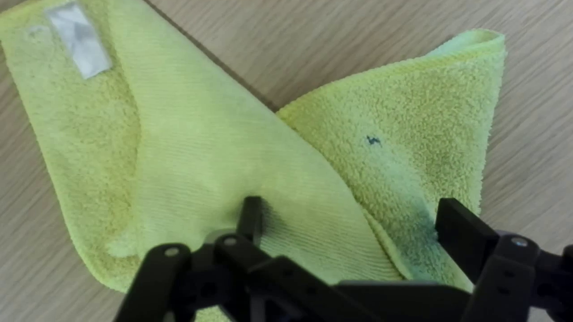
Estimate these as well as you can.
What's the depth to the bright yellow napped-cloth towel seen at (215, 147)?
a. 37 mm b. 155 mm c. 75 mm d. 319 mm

b

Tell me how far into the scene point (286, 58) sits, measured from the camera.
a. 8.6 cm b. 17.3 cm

b

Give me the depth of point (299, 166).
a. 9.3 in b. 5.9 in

b

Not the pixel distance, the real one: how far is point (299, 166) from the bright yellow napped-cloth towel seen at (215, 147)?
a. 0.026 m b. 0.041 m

b

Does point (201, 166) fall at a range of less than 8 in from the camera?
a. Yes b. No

a

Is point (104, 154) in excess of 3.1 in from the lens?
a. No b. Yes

b

